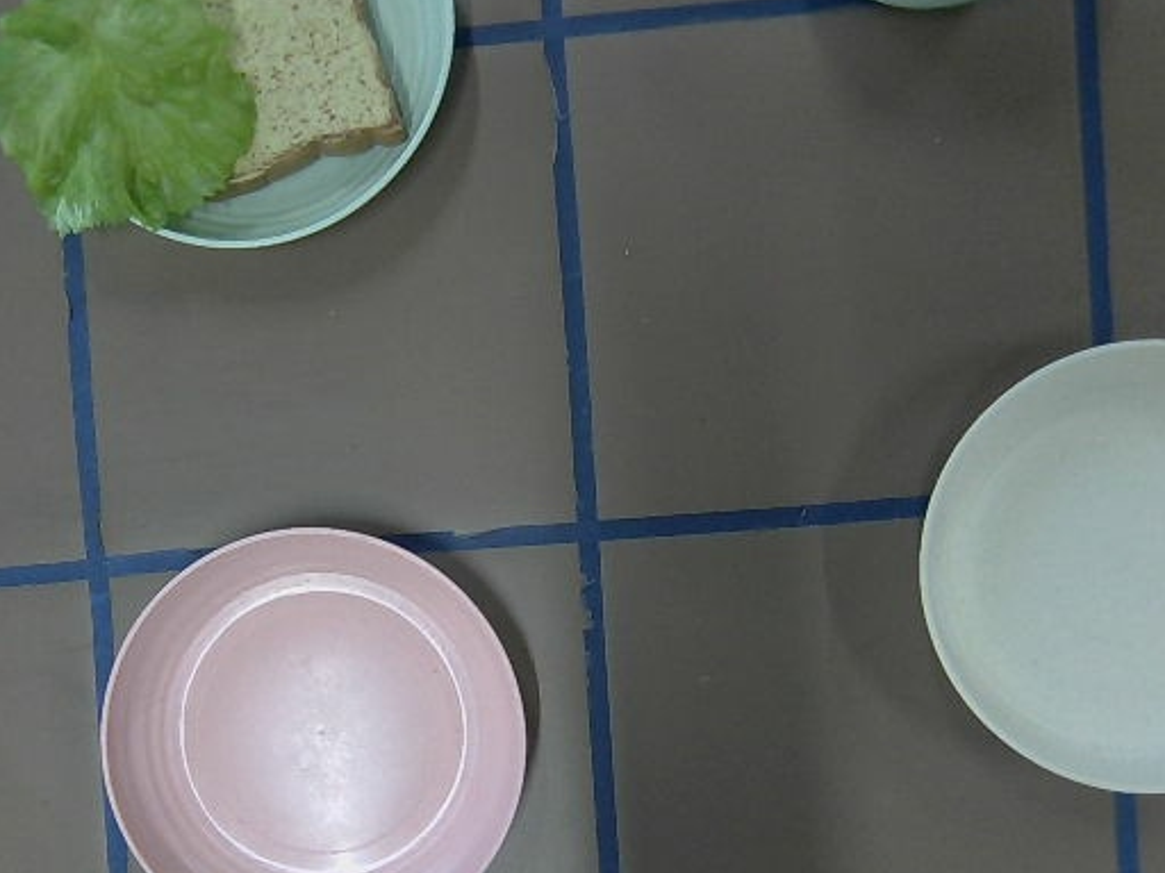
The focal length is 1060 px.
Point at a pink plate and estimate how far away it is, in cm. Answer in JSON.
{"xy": [315, 740], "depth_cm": 51.7}
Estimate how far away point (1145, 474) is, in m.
0.485
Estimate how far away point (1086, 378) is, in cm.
47.2
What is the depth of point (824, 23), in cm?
49.9
